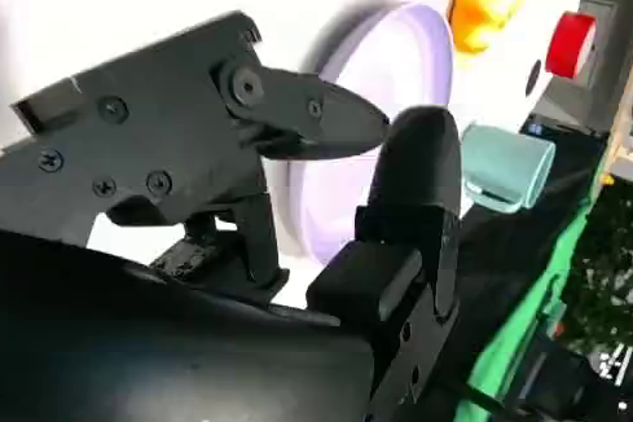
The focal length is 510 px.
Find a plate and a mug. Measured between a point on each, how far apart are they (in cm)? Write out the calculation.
Plate: at (394, 61), depth ≈ 37.1 cm
Mug: at (510, 170), depth ≈ 55.9 cm
Difference in the image plane ≈ 14.5 cm
Depth difference = 55.9 - 37.1 = 18.8 cm
Straight-line distance = √(difference in the image plane² + depth difference²) = √(14.5² + 18.8²) = 23.7 cm
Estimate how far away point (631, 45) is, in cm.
197.7
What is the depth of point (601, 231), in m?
4.26
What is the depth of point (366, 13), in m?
0.32
